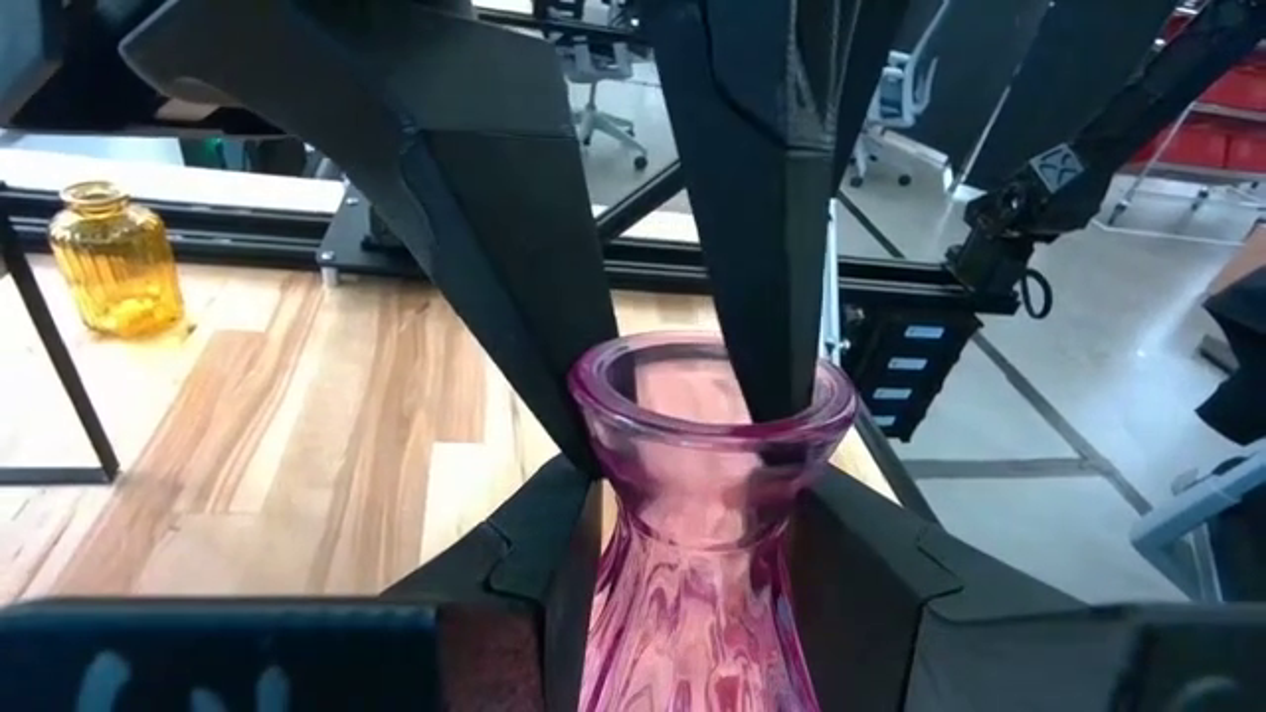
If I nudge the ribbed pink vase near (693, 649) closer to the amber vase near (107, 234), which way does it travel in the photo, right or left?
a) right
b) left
b)
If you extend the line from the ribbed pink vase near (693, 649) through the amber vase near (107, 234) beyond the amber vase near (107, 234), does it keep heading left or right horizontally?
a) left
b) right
a)
